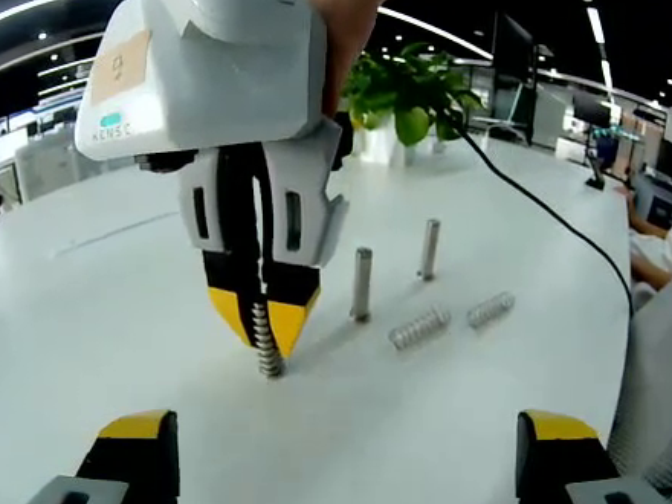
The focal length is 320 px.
Query: Point (69, 203) or point (263, 489): which one is farther away from the camera? Answer in a sentence.
Result: The more distant is point (69, 203).
Query: What distance separates point (371, 474) from the camera, in cm? Tell me briefly.
Result: Roughly 13.4 cm.
Query: How far apart, point to point, are point (275, 145) and point (263, 489), in cm? Tell me briefly.
Result: Just about 15.6 cm.
Query: Estimate the camera's range to point (500, 153). [cm] Tell me briefly.
Result: Somewhere near 113.2 cm.
Query: Camera-to-point (443, 86) range, in cm? Answer in a sentence.
Result: Its depth is about 60.1 cm.
Query: Please tell me the depth of point (275, 145) as seen from the camera. [cm] Tell me briefly.
Result: About 11.9 cm from the camera.
